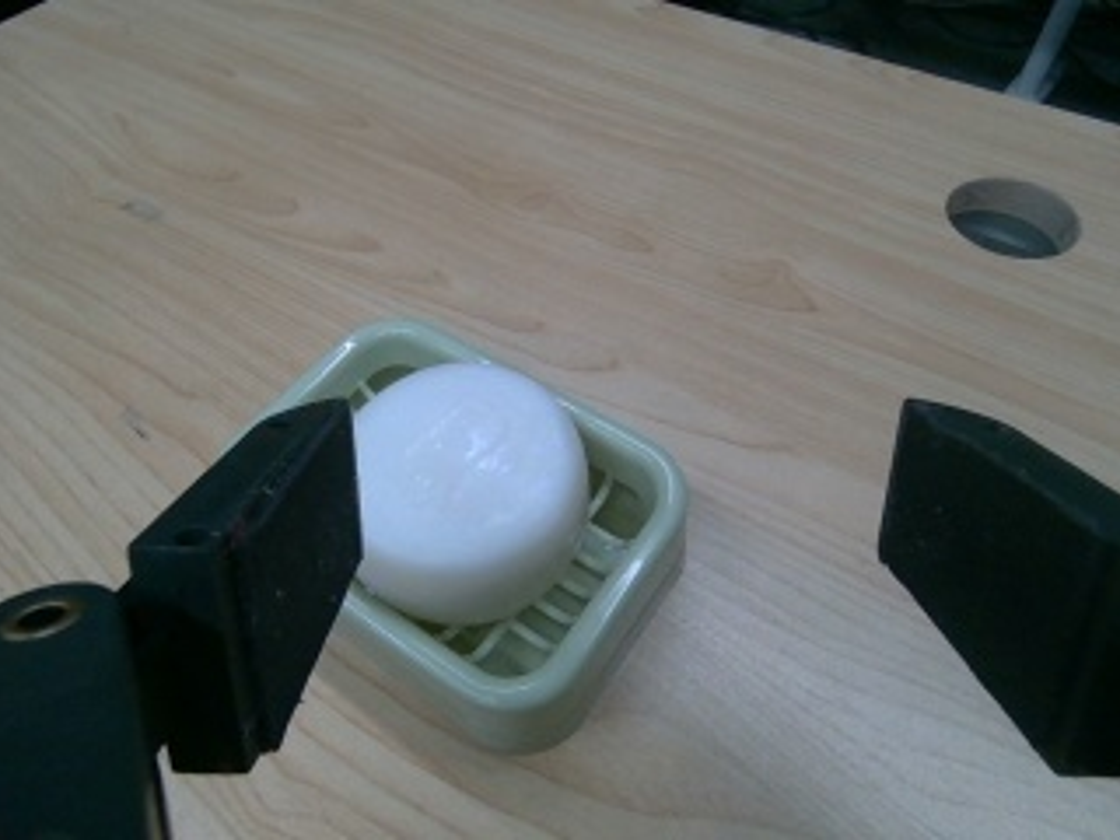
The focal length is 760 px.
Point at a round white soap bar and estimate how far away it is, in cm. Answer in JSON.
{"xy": [470, 449], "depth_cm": 18.7}
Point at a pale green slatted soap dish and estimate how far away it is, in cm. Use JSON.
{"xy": [512, 673], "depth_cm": 18.8}
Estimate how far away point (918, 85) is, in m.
0.358
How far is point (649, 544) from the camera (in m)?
0.191
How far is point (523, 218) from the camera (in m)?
0.319
